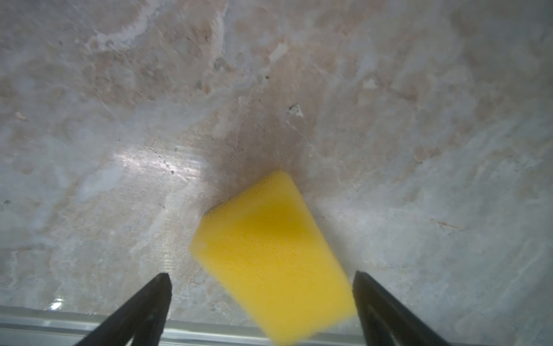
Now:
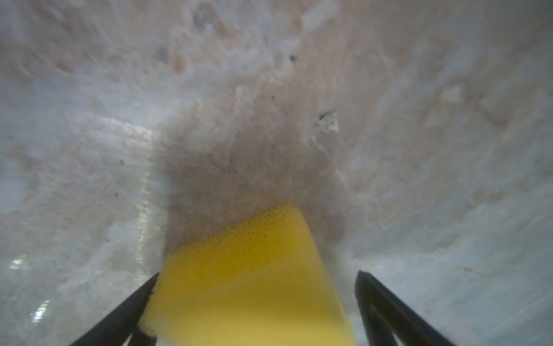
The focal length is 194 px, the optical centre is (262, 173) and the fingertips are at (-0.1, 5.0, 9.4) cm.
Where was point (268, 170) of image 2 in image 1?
[263, 146]
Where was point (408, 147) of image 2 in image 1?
[352, 121]
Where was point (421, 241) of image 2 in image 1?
[389, 196]
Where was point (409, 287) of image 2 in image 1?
[395, 243]
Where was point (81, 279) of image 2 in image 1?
[145, 242]
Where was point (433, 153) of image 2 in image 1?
[372, 124]
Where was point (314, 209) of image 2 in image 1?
[298, 173]
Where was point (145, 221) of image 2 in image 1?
[188, 190]
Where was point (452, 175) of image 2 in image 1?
[392, 138]
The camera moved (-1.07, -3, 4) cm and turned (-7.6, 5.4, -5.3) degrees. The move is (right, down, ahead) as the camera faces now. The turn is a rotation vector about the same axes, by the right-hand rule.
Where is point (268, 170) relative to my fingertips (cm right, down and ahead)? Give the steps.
Match in image 1: (263, 146)
Lens distortion: small
Corrected for the turn = (263, 146) rotated by (7.6, -5.4, 5.3) degrees = (248, 118)
Shift in y = 118 - 170 = -52 px
Pixels from centre = 118 - 173 = -55 px
Depth = (focal length * move down - pixels from centre * move ahead) / shift = (194 * (-3) - (-55) * 4) / (-52) = (-582 - (-220)) / (-52) = -362 / (-52) = 7.0 cm
Right of the camera = (x - centre x) * depth / focal length = (268 - 262) * 7.0 / 194 = 0.2 cm
Down from the camera = (y - centre y) * depth / focal length = (170 - 173) * 7.0 / 194 = -0.1 cm
Offset = (right, down, depth) - fingertips = (0.2, -0.1, 7.0) - (-0.1, 5.0, 9.4) = (0.3, -5.1, -2.4) cm
Between the fingers? no
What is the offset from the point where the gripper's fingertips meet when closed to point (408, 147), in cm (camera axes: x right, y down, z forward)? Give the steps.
Match in image 1: (352, 121)
Lens distortion: small
Corrected for the turn = (352, 121) rotated by (7.6, -5.4, 5.3) degrees = (339, 103)
Shift in x = 339 - 408 = -69 px
Pixels from centre = 339 - 262 = 77 px
Depth = (focal length * move right - pixels from centre * move ahead) / shift = (194 * (-1.07) - 77 * 4) / (-69) = (-207.58 - 308) / (-69) = -515.58 / (-69) = 7.5 cm
Right of the camera = (x - centre x) * depth / focal length = (408 - 262) * 7.5 / 194 = 5.6 cm
Down from the camera = (y - centre y) * depth / focal length = (147 - 173) * 7.5 / 194 = -1.0 cm
Offset = (right, down, depth) - fingertips = (5.6, -1.0, 7.5) - (-0.1, 5.0, 9.4) = (5.7, -6.0, -1.9) cm
Between the fingers? no
